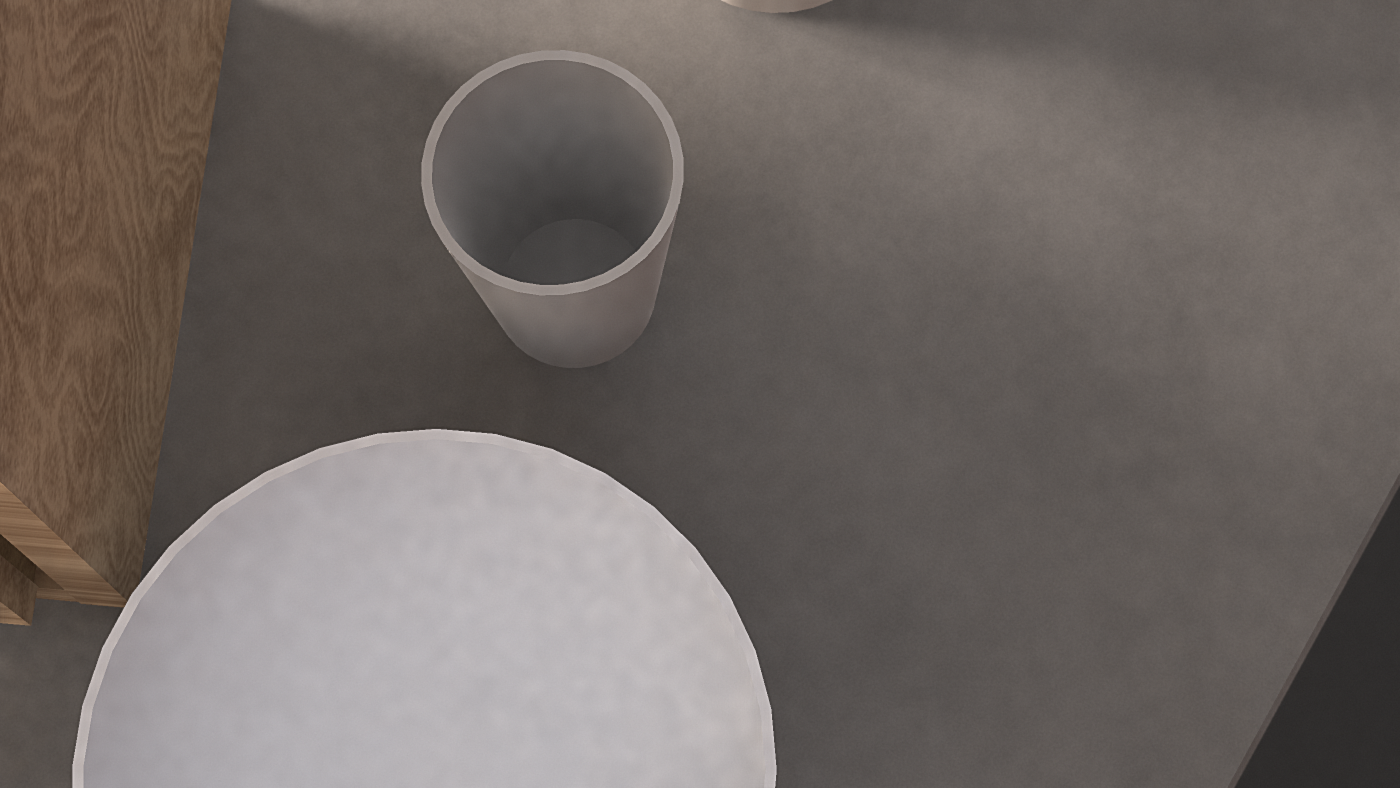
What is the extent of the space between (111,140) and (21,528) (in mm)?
111

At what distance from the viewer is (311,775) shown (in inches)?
30.44

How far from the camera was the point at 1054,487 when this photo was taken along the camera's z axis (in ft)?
2.626

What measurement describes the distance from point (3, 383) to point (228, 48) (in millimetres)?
231

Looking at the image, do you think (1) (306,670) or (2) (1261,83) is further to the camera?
(2) (1261,83)

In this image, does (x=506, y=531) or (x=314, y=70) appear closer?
(x=506, y=531)

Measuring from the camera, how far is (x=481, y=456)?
74.1cm

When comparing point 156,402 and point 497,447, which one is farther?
point 156,402

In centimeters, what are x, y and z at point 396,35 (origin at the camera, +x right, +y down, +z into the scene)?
(-9.9, -11.6, 84.7)

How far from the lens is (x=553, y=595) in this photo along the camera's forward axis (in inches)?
30.49

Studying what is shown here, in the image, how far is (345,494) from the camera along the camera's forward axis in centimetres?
75.3

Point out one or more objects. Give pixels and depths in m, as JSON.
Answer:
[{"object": "cup", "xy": [557, 200], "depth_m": 0.811}]

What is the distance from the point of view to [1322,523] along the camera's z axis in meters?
0.796

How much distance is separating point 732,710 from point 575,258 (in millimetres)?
163

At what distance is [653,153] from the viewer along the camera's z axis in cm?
74.9

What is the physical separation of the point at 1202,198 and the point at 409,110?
0.255 m

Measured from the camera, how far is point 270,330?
2.686 feet

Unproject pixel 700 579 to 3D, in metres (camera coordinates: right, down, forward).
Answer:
(0.000, 0.051, 0.724)
